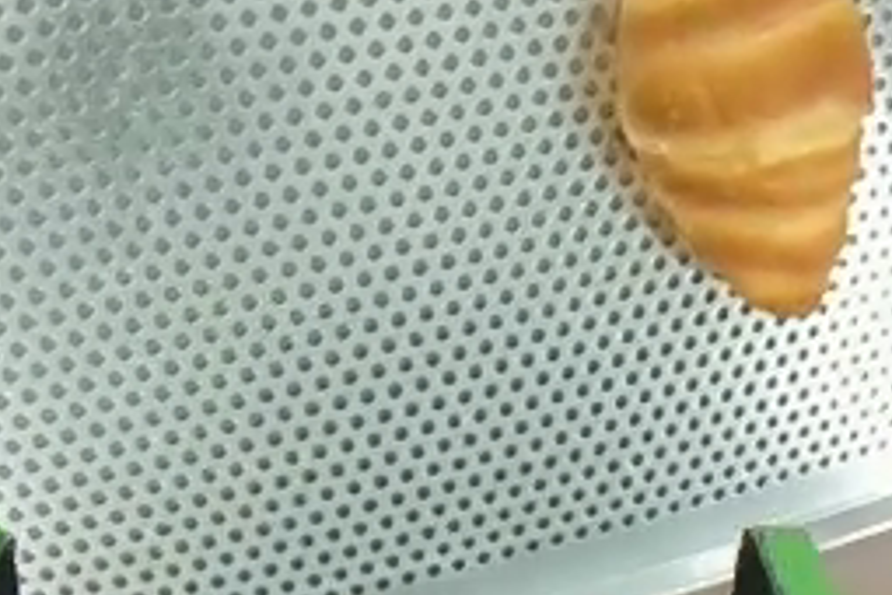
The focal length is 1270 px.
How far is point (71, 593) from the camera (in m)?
0.358
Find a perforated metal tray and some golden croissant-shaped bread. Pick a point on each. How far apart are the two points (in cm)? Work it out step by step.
Perforated metal tray: pixel (103, 12), depth ≈ 32.3 cm
Golden croissant-shaped bread: pixel (746, 85), depth ≈ 31.5 cm
Offset in the image plane ≈ 16.7 cm
Depth offset = 32.3 - 31.5 = 0.8 cm
Straight-line distance = √(offset in the image plane² + depth offset²) = √(16.7² + 0.8²) = 16.7 cm
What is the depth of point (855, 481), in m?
0.409
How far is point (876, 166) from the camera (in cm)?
38.2
